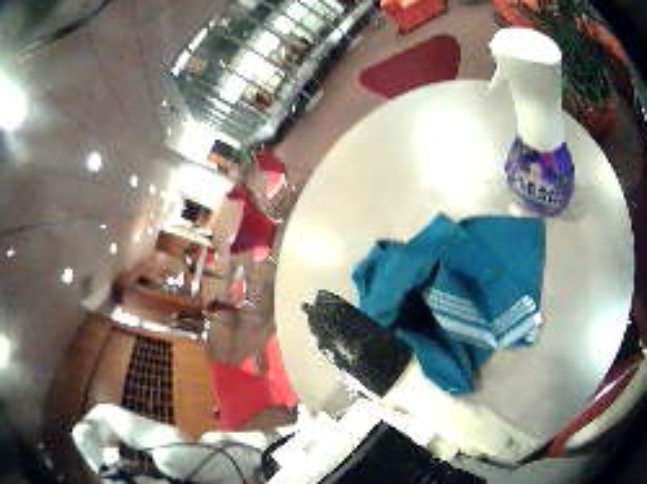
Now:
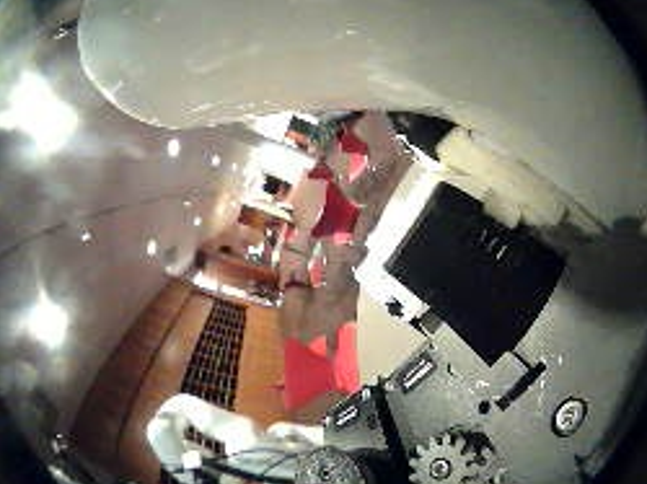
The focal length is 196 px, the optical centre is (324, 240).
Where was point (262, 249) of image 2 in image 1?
[182, 279]
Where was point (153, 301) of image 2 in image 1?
[72, 340]
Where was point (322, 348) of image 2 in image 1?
[253, 368]
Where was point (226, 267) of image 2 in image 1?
[145, 301]
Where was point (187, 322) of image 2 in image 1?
[111, 363]
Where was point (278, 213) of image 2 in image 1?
[197, 239]
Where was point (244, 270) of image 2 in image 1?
[164, 303]
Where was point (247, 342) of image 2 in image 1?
[177, 381]
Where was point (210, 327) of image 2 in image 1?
[136, 367]
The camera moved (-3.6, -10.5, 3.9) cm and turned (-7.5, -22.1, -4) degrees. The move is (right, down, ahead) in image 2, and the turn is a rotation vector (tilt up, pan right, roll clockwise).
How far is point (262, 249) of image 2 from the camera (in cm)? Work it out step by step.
Match in image 1: (182, 279)
Lens distortion: too large to triangulate
Depth ~ 586.2 cm
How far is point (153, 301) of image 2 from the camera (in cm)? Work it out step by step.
Match in image 1: (72, 340)
Lens distortion: too large to triangulate
Depth ~ 317.2 cm
